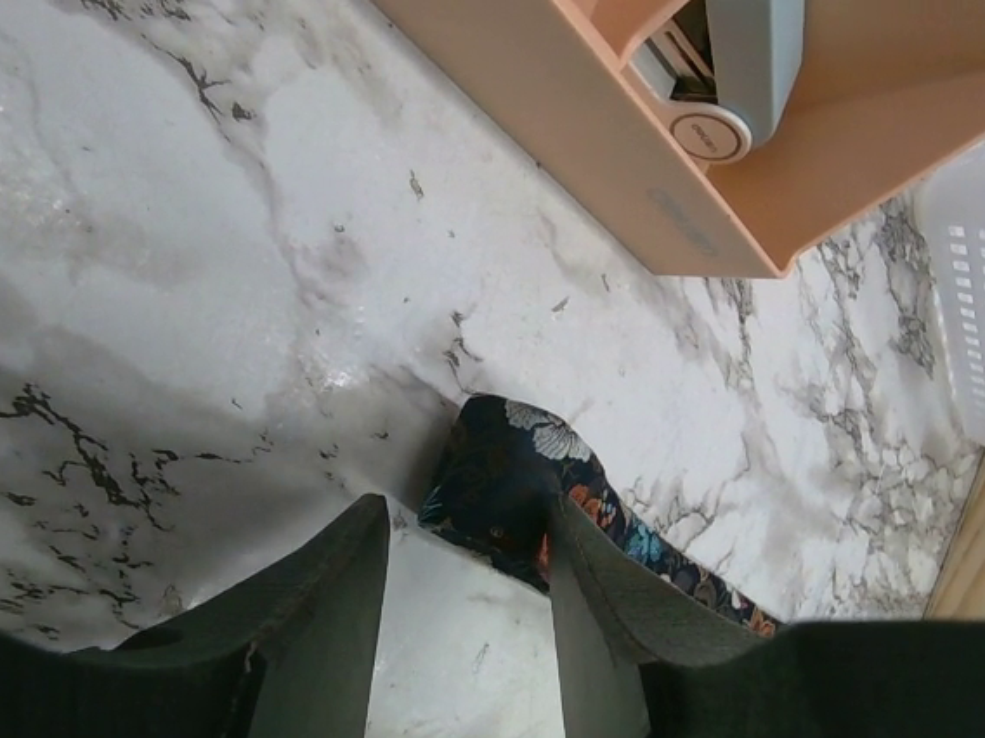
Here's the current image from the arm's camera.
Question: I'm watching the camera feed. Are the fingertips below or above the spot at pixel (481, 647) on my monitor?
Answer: The fingertips appear above the spot at pixel (481, 647) in the 2D image.

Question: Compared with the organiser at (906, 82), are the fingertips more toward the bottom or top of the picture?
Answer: The fingertips are closer to the bottom edge than the organiser at (906, 82).

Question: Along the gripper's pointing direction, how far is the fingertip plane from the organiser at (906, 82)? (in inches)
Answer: The organiser at (906, 82): 4.1 inches.

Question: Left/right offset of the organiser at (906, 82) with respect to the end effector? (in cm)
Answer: Approximately 11.5 centimetres right.

